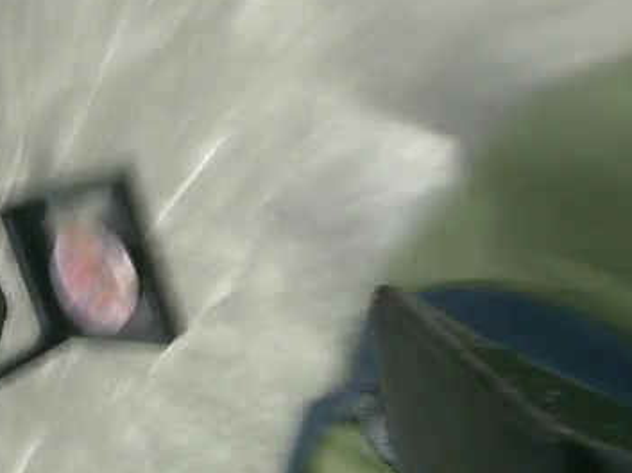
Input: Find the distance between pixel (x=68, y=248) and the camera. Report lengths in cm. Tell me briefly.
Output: Looking through the camera, pixel (x=68, y=248) is about 28.9 cm away.
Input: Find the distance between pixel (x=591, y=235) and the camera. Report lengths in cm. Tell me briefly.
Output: Looking through the camera, pixel (x=591, y=235) is about 17.3 cm away.
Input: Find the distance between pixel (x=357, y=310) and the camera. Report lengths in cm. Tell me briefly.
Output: Looking through the camera, pixel (x=357, y=310) is about 22.0 cm away.
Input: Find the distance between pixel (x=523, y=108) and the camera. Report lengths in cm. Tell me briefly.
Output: Looking through the camera, pixel (x=523, y=108) is about 17.1 cm away.
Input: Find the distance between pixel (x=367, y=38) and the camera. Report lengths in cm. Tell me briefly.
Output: Looking through the camera, pixel (x=367, y=38) is about 18.5 cm away.
